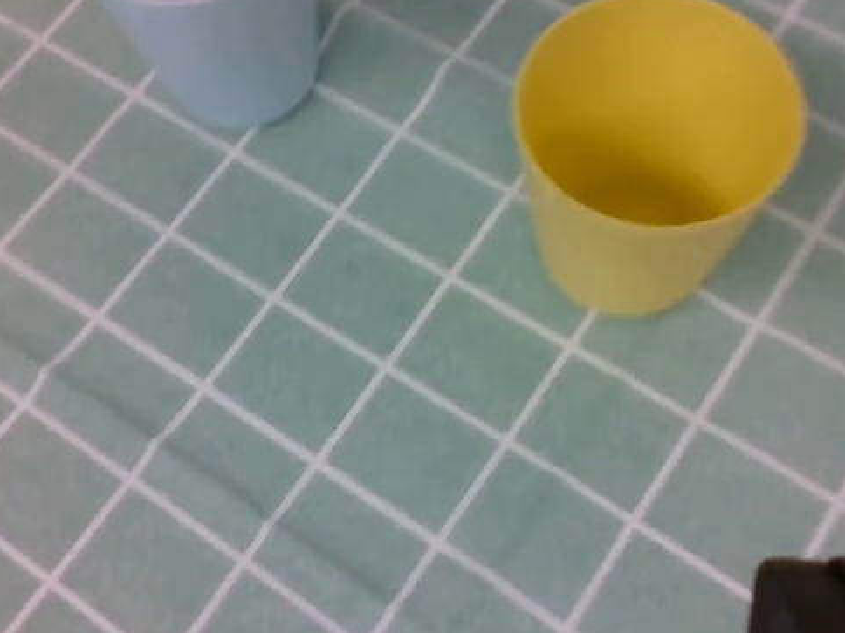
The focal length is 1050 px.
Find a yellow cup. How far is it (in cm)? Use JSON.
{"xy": [659, 157], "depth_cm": 35.0}
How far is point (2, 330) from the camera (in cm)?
37.7
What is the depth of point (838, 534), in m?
0.328
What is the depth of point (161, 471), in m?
0.351
